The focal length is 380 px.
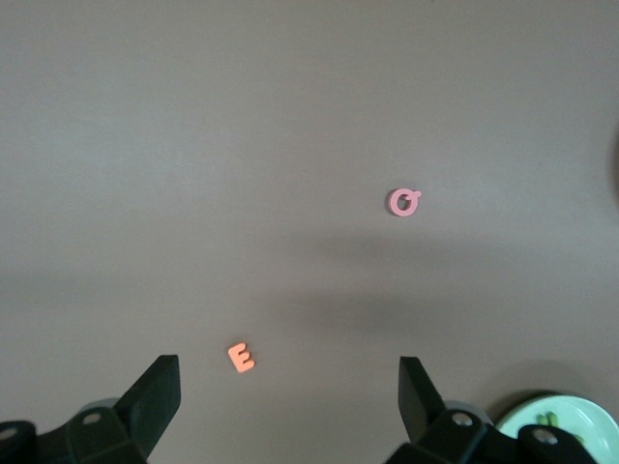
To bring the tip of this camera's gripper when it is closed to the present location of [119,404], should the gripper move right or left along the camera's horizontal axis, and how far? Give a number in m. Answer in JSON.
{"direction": "left", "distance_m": 0.050}

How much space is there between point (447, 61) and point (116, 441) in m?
0.473

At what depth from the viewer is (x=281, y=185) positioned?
0.426 metres

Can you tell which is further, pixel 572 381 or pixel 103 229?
pixel 572 381

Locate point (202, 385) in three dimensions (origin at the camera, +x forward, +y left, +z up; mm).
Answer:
(438, 129, -175)

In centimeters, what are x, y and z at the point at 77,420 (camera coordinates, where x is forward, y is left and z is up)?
(10.4, 6.6, -5.1)

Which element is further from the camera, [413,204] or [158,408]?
[413,204]

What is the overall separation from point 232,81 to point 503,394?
0.511 metres

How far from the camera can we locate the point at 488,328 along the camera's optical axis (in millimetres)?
474

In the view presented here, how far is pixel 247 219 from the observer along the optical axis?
42.5 centimetres

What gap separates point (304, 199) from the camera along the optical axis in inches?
16.93

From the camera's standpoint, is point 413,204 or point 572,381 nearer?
point 413,204

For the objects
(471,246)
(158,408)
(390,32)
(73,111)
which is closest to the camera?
(158,408)

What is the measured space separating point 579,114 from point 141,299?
569 millimetres

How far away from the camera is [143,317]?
423mm

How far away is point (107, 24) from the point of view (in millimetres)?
387

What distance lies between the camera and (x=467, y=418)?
0.340ft

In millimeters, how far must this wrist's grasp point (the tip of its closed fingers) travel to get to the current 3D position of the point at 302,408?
327

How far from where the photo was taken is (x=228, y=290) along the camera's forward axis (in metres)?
0.431

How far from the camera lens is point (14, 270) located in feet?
1.316

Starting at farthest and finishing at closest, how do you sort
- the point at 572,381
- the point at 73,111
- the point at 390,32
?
the point at 572,381 > the point at 390,32 > the point at 73,111

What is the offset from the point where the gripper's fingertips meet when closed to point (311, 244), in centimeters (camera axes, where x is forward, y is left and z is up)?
(27.2, -1.0, 5.3)

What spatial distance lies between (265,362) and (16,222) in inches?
12.23

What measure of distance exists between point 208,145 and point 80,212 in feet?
0.510

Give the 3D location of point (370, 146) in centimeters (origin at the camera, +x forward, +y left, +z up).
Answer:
(43.3, -6.7, 10.4)

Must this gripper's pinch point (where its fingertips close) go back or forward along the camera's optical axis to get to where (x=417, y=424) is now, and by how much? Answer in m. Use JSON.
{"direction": "back", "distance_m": 0.040}
